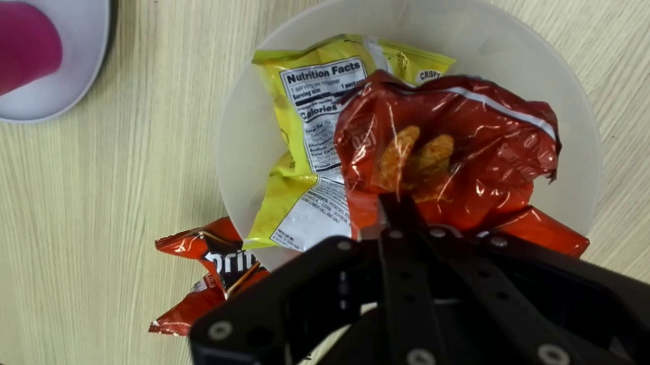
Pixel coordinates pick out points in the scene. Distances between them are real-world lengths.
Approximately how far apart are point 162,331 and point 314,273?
23.6 centimetres

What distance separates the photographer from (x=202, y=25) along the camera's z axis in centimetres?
27.4

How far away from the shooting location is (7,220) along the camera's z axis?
0.436 meters

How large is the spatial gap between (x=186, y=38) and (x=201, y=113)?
0.058 meters

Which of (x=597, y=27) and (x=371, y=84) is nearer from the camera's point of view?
(x=371, y=84)

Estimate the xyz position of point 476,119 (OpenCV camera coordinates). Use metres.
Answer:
(0.060, -0.026, 0.150)

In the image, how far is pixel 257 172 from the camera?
0.238 meters

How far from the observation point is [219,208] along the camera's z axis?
1.145 ft

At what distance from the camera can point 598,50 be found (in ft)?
0.735

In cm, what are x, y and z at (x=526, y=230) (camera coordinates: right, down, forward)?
(8.1, 1.9, 15.1)

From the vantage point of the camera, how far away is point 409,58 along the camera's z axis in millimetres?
219

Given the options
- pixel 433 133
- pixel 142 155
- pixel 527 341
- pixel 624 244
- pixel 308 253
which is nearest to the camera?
pixel 527 341

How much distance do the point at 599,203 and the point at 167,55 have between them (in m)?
0.338

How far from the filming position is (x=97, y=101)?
328 mm

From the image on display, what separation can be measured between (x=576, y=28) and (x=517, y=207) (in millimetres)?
142

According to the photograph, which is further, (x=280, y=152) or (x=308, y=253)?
(x=280, y=152)

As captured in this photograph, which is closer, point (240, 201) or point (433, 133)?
point (433, 133)

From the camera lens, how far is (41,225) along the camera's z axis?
0.425 m

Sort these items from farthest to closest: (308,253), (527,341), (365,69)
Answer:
(365,69) > (308,253) > (527,341)

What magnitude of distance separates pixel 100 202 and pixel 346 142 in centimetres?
32.8

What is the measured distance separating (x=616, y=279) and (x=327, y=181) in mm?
144

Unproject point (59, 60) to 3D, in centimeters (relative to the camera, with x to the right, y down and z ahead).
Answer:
(-22.2, -10.1, 30.9)

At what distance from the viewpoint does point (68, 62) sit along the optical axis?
1.014 feet
